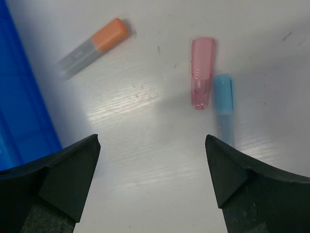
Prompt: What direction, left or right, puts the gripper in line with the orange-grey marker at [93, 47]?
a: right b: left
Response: b: left

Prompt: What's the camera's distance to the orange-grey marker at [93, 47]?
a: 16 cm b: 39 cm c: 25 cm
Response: c: 25 cm

